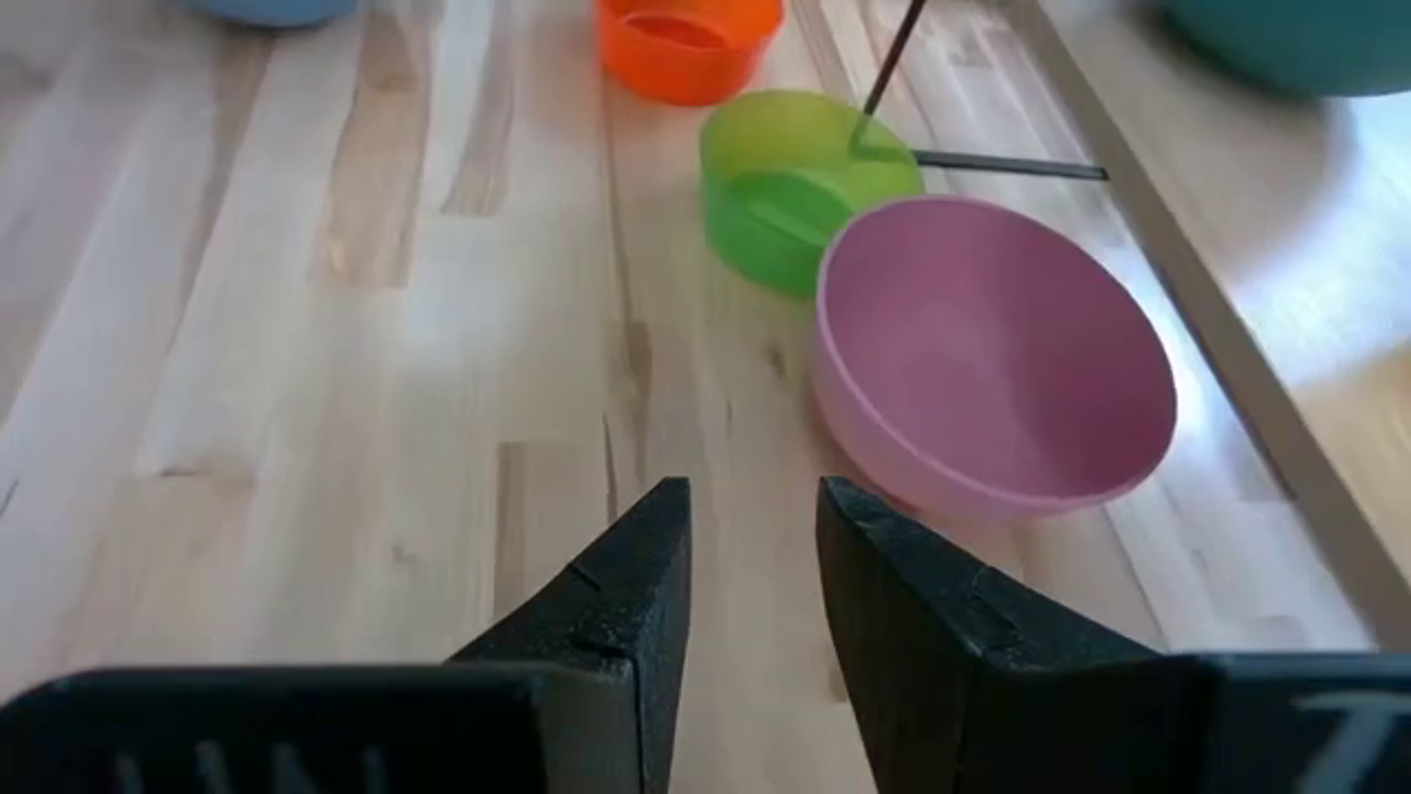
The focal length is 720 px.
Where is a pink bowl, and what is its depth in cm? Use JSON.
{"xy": [997, 387], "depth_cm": 34.3}
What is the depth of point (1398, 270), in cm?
21.8
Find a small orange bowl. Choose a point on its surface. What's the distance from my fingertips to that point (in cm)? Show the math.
Where the fingertips would meet: pixel (768, 522), depth: about 10.9 cm
Small orange bowl: pixel (693, 58), depth: about 40.2 cm
Forward = object depth - fingertip depth = 40.2 - 10.9 = 29.3 cm
Right of the fingertips: about -1.3 cm
Down from the fingertips: about -21.0 cm
Distance = sqrt(forward^2 + right^2 + down^2) = sqrt(29.3^2 + (-1.3)^2 + (-21.0)^2) = 36.1 cm
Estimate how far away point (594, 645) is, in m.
0.06
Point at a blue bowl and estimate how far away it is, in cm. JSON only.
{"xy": [1319, 47], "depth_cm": 23.7}
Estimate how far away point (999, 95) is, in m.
0.51
